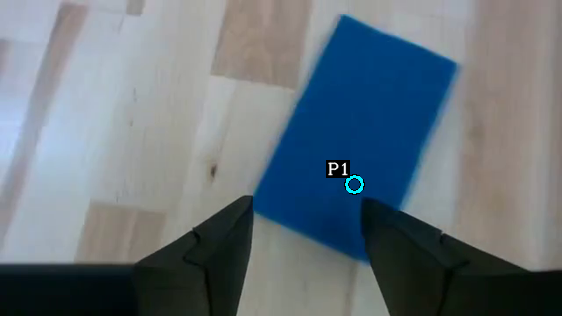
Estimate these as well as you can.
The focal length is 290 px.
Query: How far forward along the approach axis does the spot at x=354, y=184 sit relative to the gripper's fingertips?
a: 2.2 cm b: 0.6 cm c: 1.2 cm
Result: a
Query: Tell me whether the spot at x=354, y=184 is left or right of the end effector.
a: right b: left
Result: a
